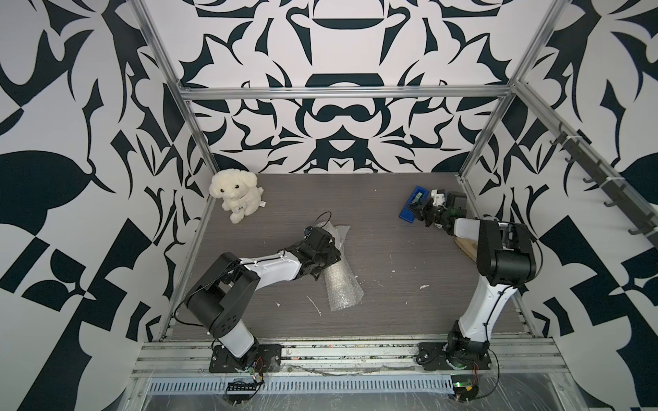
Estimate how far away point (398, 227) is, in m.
1.045
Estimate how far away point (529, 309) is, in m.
0.882
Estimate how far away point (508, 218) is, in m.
0.971
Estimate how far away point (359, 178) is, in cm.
125.1
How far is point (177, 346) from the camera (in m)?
0.783
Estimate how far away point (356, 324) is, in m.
0.820
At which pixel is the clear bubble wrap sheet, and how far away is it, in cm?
(344, 291), 82.9 cm
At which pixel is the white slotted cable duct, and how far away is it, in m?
(406, 384), 0.722 m
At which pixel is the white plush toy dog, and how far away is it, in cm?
(238, 191), 94.6 cm
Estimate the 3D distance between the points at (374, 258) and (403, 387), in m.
0.387
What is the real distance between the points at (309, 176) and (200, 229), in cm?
53.5
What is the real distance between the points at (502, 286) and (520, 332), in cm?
40.2
